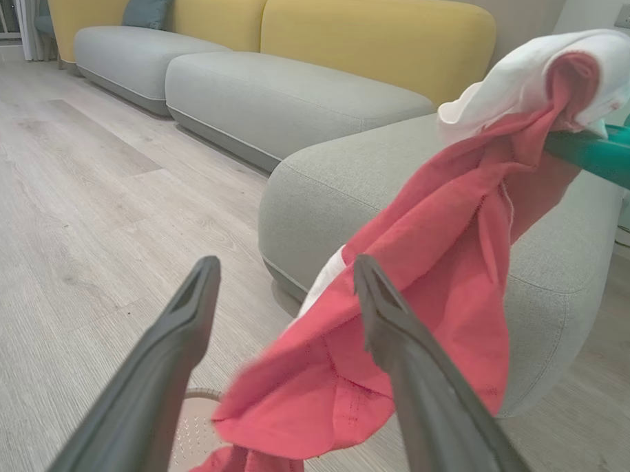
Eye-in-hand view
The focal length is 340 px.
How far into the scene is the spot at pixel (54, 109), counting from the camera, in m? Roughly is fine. 1.77 metres
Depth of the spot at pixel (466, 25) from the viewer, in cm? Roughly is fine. 129 centimetres
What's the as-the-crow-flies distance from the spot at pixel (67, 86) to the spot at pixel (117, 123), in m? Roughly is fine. 0.95 metres
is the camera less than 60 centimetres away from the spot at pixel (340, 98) no
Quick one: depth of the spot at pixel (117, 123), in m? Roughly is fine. 1.69 metres
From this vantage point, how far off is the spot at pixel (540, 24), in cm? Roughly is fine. 137 centimetres
